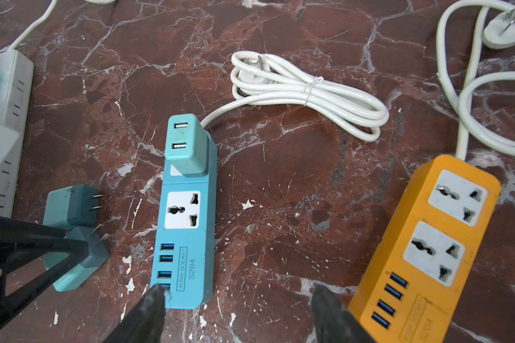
Q: gripper pushed 6.4 centimetres where it points... still short of the blue power strip?
(A) Yes
(B) No
A: A
Q: gripper pushed 20 centimetres where it points... still short of the teal cube plug at (186, 154)?
(A) Yes
(B) No
A: B
Q: Robot, how far up or down in your own frame do you need to shift to line up with the teal cube plug at (186, 154)?
A: up 1.7 centimetres
